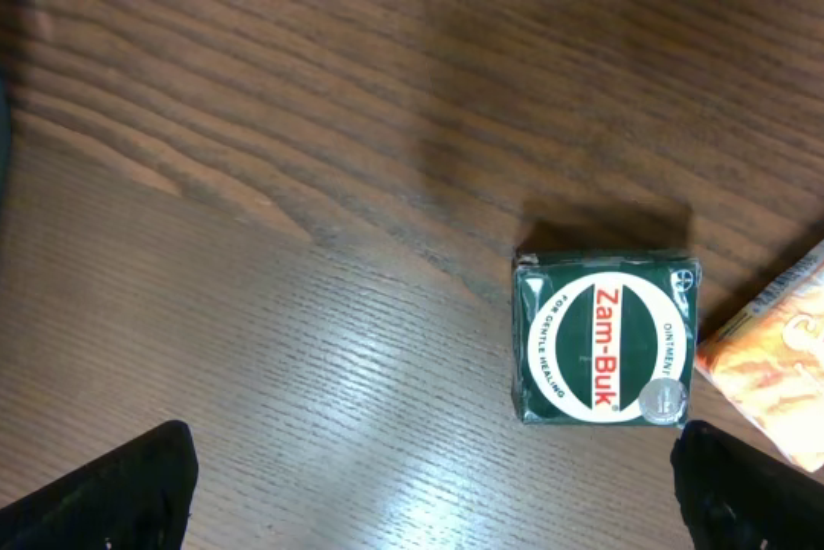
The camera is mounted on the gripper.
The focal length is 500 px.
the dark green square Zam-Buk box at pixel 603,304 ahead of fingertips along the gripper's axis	80 millimeters
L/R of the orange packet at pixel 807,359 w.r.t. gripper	right
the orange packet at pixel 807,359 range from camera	166 millimeters
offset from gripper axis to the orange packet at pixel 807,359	right: 129 millimeters and down: 26 millimeters
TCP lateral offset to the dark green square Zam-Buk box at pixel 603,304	right: 61 millimeters
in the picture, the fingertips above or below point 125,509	above
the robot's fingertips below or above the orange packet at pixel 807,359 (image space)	below
